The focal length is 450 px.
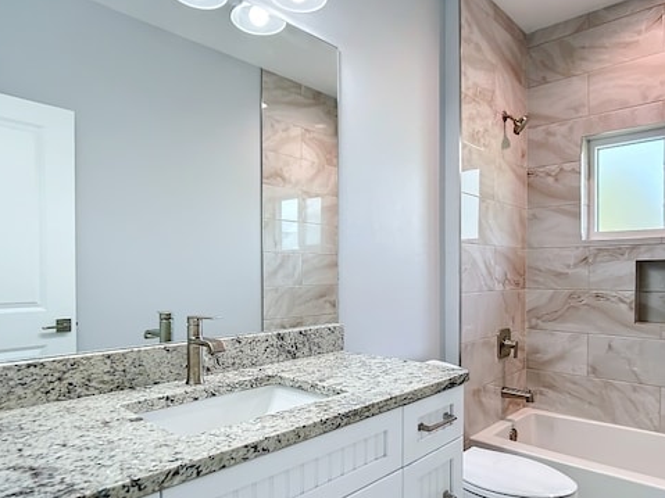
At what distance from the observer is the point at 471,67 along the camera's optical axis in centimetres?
225

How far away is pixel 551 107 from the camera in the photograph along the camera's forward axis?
8.73ft

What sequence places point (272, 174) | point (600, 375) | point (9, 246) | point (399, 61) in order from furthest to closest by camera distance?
point (600, 375)
point (399, 61)
point (272, 174)
point (9, 246)

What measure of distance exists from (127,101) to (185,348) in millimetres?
674

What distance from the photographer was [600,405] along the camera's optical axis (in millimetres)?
2386

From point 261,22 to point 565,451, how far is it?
2573 millimetres

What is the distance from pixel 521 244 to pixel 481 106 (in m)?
0.86

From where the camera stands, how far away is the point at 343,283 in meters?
1.69

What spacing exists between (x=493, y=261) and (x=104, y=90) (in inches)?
75.5

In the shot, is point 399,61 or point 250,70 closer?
point 250,70

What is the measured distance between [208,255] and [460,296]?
1243mm

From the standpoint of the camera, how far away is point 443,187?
2189 mm

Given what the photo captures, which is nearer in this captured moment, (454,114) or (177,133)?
(177,133)

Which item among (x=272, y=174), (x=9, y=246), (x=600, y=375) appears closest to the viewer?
(x=9, y=246)

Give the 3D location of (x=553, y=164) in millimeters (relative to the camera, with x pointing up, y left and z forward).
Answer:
(492, -1298, 2628)

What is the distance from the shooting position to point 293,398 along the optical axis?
3.94 feet

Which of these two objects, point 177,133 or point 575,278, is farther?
point 575,278

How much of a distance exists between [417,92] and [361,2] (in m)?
0.44

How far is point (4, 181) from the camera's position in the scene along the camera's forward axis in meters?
1.01

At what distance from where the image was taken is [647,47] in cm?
234

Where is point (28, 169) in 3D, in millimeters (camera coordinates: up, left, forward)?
(176, 684, 1055)

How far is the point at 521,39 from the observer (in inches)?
107

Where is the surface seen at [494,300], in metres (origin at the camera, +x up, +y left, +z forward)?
(-0.28, -0.87, 2.37)
